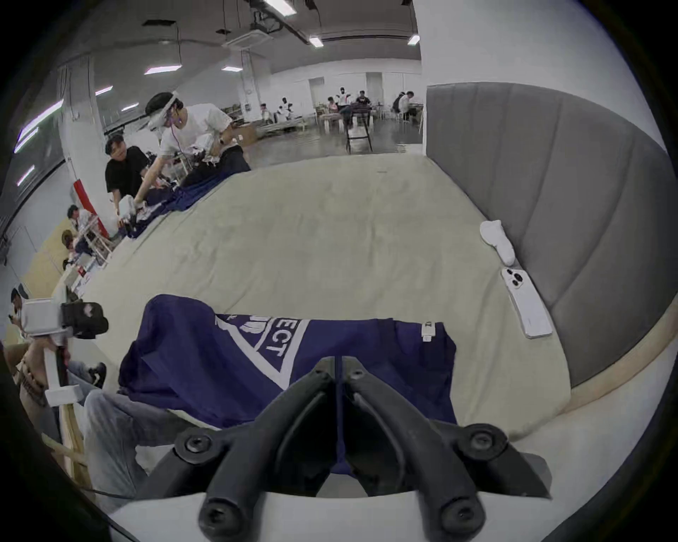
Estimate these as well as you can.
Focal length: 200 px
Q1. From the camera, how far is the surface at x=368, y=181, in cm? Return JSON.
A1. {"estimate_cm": 66.0}

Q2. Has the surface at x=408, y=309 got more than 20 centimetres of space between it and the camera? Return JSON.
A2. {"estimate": true}

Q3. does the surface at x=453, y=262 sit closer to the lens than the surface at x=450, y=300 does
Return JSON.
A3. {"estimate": false}

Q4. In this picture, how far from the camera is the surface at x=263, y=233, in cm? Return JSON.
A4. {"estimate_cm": 50.4}

